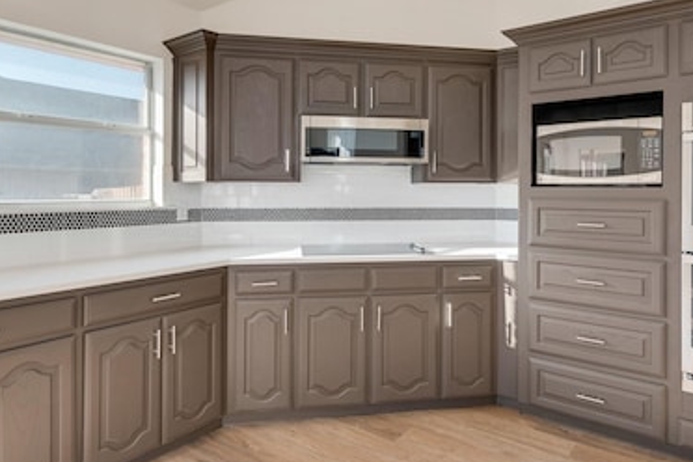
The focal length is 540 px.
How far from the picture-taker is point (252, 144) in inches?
126

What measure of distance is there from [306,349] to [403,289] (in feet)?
2.04

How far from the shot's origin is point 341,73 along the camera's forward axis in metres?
3.21

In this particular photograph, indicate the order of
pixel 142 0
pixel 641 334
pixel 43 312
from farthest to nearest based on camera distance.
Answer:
pixel 142 0, pixel 641 334, pixel 43 312

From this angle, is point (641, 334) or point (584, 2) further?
point (584, 2)

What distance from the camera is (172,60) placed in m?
3.33

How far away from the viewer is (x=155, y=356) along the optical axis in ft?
8.43

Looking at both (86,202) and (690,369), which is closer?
(690,369)

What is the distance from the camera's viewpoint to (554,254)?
9.35ft

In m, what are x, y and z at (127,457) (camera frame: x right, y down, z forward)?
(-0.95, 0.98, 2.48)

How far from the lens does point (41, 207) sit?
9.06 ft

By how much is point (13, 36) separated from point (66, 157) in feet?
2.10

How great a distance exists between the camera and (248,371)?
2.96 metres

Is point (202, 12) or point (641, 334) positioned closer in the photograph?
point (641, 334)

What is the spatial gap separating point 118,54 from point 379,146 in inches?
63.3

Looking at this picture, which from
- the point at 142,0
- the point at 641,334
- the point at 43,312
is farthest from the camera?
the point at 142,0

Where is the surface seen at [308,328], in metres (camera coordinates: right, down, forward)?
(-0.20, 0.52, 2.99)

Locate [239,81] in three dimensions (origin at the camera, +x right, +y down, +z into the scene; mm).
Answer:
(-631, -893, 3151)

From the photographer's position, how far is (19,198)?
273cm

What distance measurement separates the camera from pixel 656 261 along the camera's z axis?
8.28 ft

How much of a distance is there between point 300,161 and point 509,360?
66.2 inches

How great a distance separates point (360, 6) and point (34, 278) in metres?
2.58

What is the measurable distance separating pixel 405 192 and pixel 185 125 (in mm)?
1489
